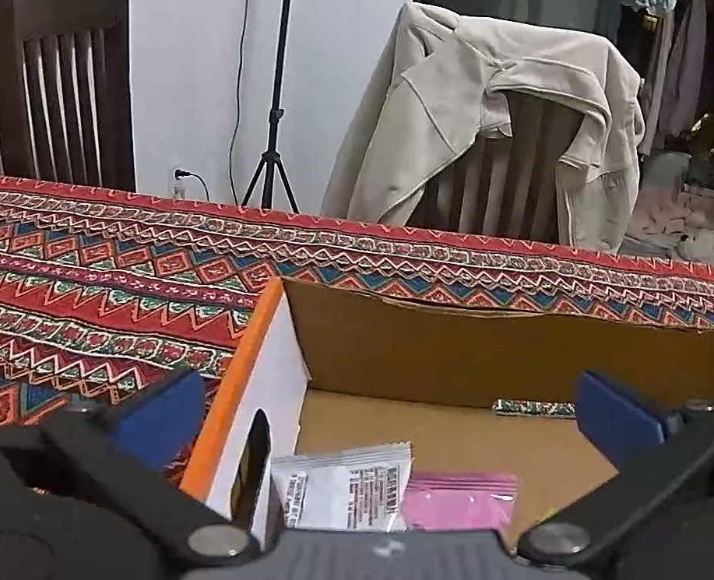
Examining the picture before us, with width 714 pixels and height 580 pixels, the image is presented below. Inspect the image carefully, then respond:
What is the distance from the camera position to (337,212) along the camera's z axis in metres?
1.18

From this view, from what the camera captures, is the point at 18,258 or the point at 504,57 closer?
the point at 18,258

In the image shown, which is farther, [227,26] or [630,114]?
[227,26]

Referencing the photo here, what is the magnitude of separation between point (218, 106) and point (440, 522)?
149.3cm

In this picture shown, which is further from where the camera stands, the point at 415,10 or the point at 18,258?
the point at 415,10

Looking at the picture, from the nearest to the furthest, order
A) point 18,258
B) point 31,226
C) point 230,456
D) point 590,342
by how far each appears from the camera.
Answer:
point 230,456 → point 590,342 → point 18,258 → point 31,226

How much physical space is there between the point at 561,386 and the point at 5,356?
337 mm

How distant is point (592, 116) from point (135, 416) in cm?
106.1

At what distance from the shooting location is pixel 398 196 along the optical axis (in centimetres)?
104.2

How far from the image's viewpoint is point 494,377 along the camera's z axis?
327mm

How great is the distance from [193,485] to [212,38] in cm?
145.2

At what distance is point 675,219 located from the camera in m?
2.99

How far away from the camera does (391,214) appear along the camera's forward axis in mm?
1053

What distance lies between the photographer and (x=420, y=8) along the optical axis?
0.98 meters

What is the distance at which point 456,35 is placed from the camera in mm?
977

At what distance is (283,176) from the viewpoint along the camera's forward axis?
5.747 ft

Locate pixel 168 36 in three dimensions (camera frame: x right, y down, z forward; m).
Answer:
(-0.431, -0.556, 1.169)

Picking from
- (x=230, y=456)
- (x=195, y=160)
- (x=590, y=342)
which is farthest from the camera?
(x=195, y=160)

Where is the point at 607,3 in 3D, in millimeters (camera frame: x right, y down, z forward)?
(822, -928, 1616)

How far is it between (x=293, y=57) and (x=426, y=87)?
0.74 meters

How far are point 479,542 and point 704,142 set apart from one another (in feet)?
13.21

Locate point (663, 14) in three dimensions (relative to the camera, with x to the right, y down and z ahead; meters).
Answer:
(1.330, -1.175, 2.072)

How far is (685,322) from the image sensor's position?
0.46 metres
